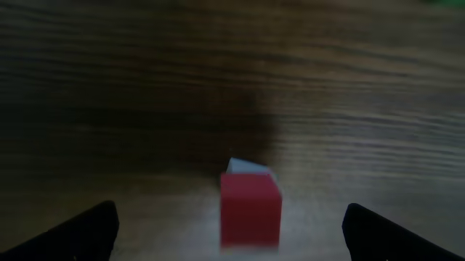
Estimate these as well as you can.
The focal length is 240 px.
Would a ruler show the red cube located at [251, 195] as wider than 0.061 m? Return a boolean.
False

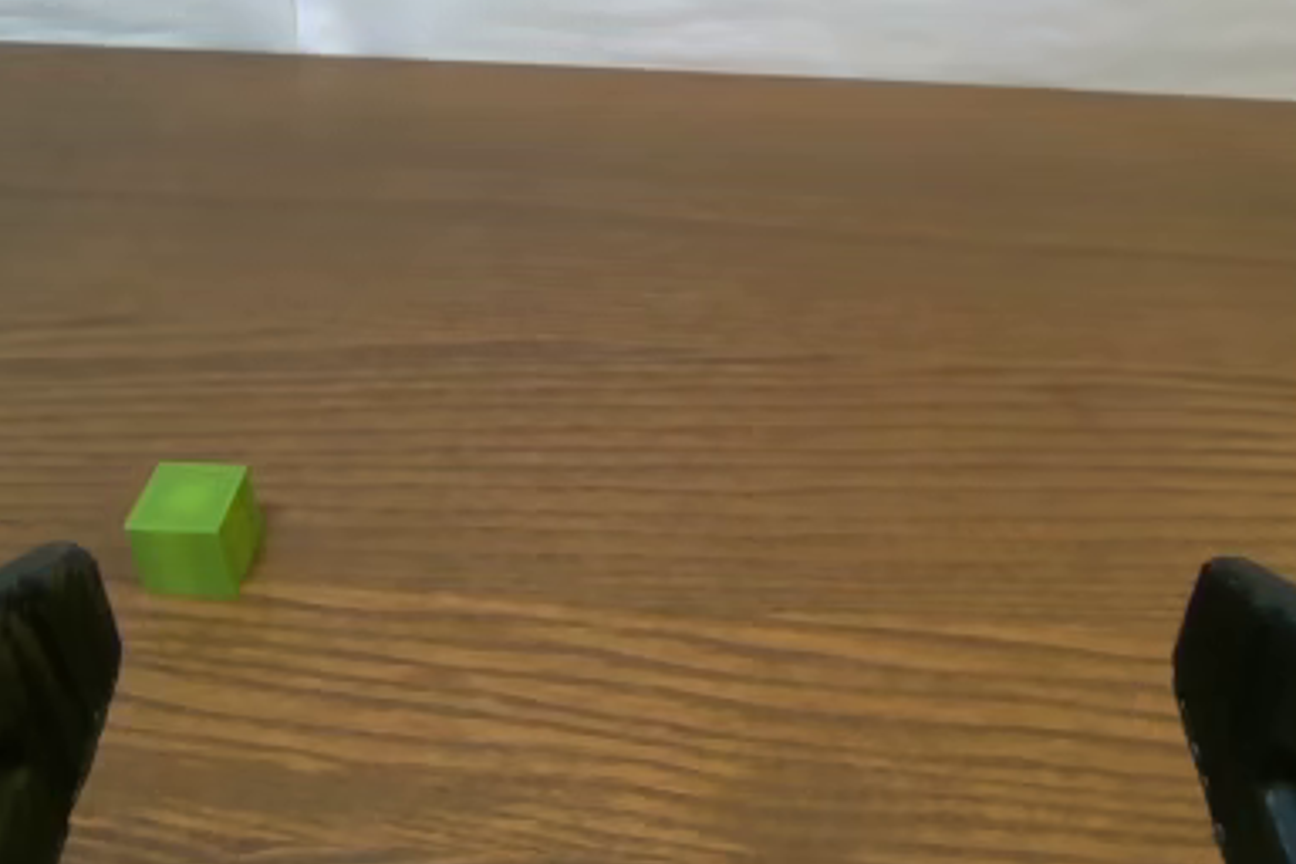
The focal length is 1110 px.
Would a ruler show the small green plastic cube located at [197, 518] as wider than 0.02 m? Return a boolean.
True

